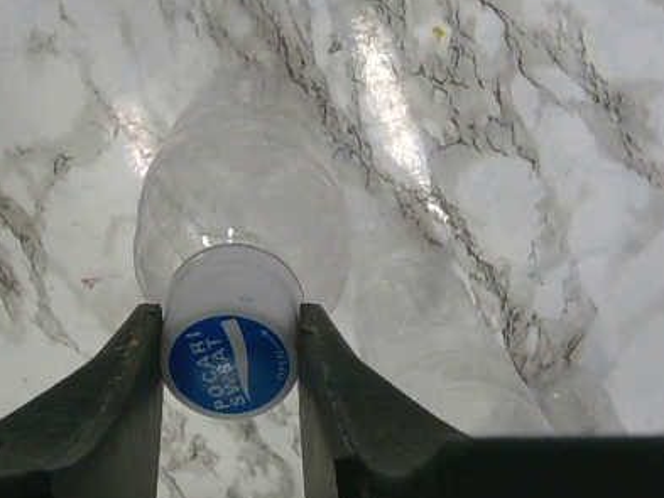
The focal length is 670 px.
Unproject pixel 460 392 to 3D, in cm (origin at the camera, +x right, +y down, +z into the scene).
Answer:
(7.5, 8.5, 40.7)

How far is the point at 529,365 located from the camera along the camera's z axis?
40.2 cm

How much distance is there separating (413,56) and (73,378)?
263mm

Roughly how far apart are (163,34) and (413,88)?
0.124m

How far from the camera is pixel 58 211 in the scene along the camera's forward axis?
0.341 meters

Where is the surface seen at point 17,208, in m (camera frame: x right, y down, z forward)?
(-0.168, -0.022, 0.339)

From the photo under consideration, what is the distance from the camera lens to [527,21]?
318 millimetres

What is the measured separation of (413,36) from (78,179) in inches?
7.21

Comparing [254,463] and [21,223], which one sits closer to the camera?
[21,223]

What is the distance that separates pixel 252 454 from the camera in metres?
0.419

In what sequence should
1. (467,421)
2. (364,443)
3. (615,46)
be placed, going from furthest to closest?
(467,421)
(615,46)
(364,443)

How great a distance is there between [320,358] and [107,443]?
0.127ft

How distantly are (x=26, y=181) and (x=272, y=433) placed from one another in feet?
0.687

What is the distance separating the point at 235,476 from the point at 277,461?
3.0 cm

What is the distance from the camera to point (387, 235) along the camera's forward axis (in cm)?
36.0

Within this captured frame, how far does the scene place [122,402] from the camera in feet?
0.292

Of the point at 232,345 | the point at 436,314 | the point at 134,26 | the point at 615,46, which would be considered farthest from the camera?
the point at 436,314

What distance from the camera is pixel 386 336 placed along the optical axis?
0.387 meters

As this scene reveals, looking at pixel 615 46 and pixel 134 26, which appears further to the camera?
pixel 615 46

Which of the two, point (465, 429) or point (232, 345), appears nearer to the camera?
point (232, 345)

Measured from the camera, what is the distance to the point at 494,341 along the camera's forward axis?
0.394 metres

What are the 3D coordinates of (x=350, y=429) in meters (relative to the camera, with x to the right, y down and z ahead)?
(0.002, 0.021, 0.080)

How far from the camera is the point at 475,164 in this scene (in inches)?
13.64
